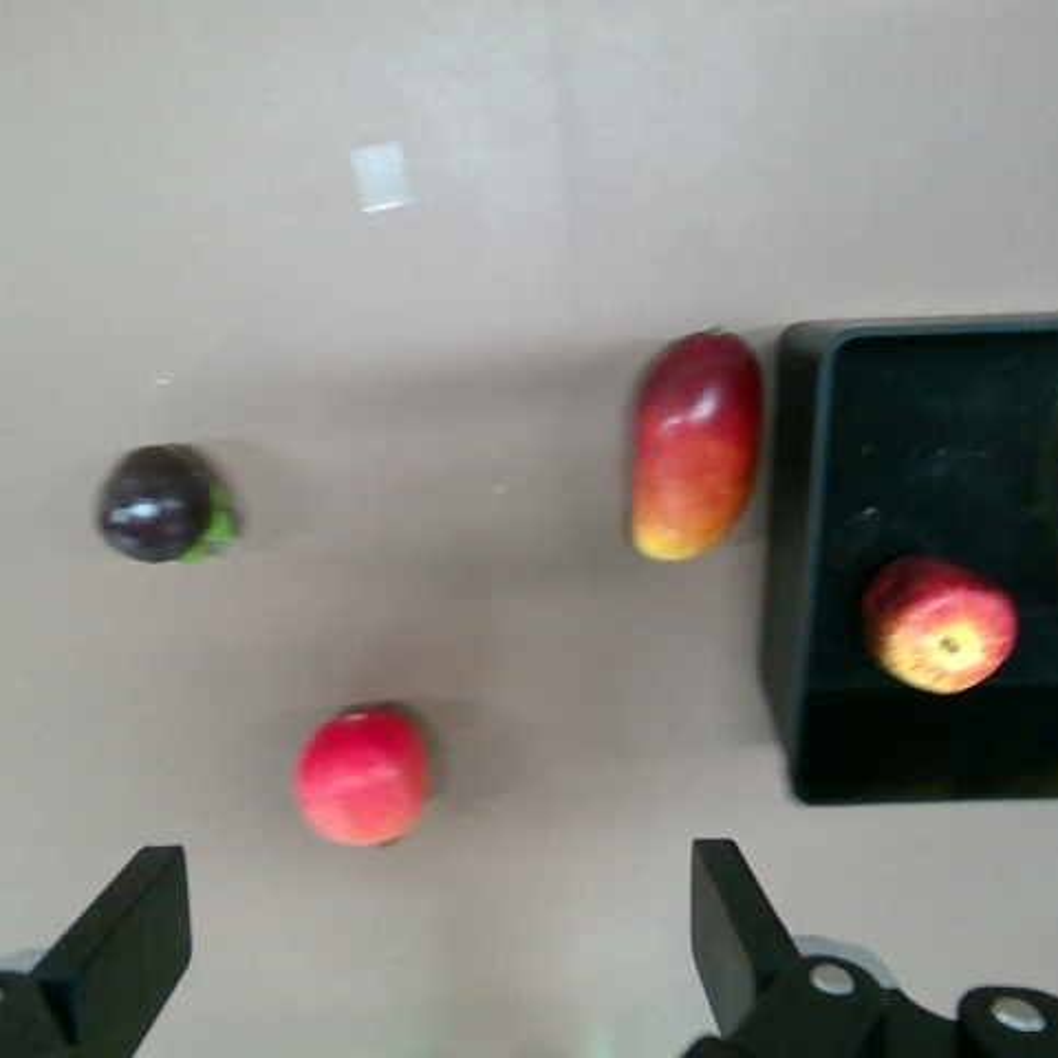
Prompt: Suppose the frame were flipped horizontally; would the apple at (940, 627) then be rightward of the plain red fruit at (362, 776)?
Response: no

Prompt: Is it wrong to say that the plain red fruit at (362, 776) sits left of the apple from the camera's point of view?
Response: no

